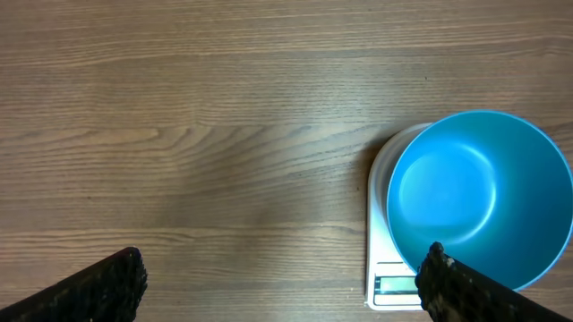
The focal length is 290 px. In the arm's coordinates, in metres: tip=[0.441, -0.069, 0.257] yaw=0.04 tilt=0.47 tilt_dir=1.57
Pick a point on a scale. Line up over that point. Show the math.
Scale: pixel (390, 286)
Where the gripper would land: (282, 191)
Offset right in the picture ≈ 0.129 m
Offset up in the picture ≈ -0.110 m
Picture right, in the arm's axes = (cos(yaw), sin(yaw)) = (cos(0.04), sin(0.04)) = (0.999, 0.040)
Picture up, in the arm's axes = (-sin(yaw), cos(yaw)) = (-0.040, 0.999)
Move = offset right × picture right + offset up × picture up = 0.129 × (0.999, 0.040) + (-0.110) × (-0.040, 0.999) = (0.133, -0.105) m
Goal = tip + move = (0.441, -0.069) + (0.133, -0.105) = (0.574, -0.174) m
Length of the move = √(0.133² + (-0.105)²) = 0.169 m
Lined up before the move (within 0.02 m)? 0.169 ≥ 0.02, so no
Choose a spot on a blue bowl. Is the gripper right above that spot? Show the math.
Blue bowl: pixel (480, 190)
Where the gripper would land: (282, 191)
Offset right in the picture ≈ 0.218 m
Offset up in the picture ≈ 0.005 m
Picture right, in the arm's axes = (cos(yaw), sin(yaw)) = (cos(0.04), sin(0.04)) = (0.999, 0.040)
Picture up, in the arm's axes = (-sin(yaw), cos(yaw)) = (-0.040, 0.999)
Move = offset right × picture right + offset up × picture up = 0.218 × (0.999, 0.040) + 0.005 × (-0.040, 0.999) = (0.218, 0.014) m
Goal = tip + move = (0.441, -0.069) + (0.218, 0.014) = (0.659, -0.055) m
Length of the move = √(0.218² + 0.014²) = 0.218 m
Lined up (within 0.02 m)? 0.218 ≥ 0.02, so no
